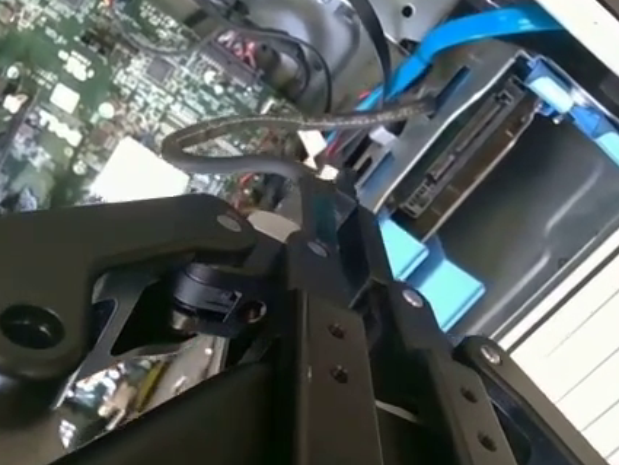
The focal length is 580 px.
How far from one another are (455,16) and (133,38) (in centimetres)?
18.1

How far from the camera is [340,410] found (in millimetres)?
76

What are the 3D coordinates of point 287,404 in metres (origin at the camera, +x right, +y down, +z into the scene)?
(-0.003, 0.023, 0.076)

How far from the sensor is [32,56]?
1.073 ft

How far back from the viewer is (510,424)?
0.108 m

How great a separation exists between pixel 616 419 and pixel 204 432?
1.543 feet

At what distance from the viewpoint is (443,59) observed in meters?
0.233

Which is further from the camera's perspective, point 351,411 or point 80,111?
point 80,111

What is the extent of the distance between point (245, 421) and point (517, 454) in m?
0.057

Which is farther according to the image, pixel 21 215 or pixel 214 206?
pixel 214 206

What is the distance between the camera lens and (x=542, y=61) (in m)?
0.192

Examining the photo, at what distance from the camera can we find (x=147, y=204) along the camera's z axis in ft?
0.338

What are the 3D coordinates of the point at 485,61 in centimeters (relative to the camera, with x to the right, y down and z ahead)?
(6.4, -6.2, 21.0)

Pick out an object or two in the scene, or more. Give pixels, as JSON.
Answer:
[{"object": "blue cable", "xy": [476, 26]}, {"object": "grey braided wire", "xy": [271, 121]}]

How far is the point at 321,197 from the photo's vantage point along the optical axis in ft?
0.485

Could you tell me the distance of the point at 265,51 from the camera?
1.082 ft

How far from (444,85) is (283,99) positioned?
0.123m

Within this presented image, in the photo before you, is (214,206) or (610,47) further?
(610,47)
